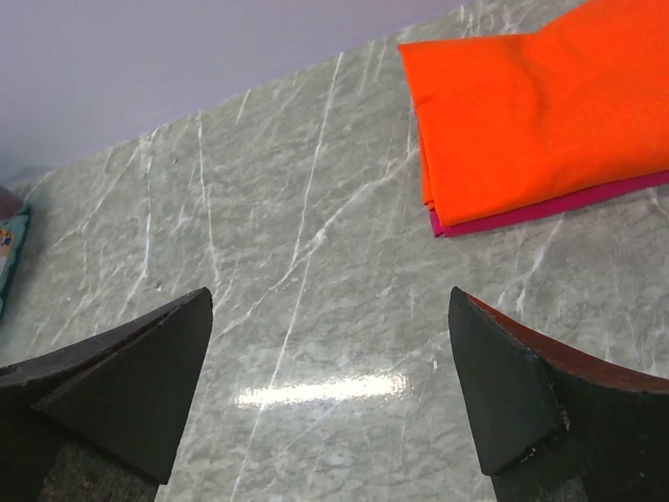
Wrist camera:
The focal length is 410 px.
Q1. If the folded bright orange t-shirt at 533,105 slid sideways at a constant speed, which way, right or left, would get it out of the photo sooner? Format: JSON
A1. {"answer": "right"}

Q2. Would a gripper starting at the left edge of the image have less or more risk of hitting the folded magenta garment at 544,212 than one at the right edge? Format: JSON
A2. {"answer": "less"}

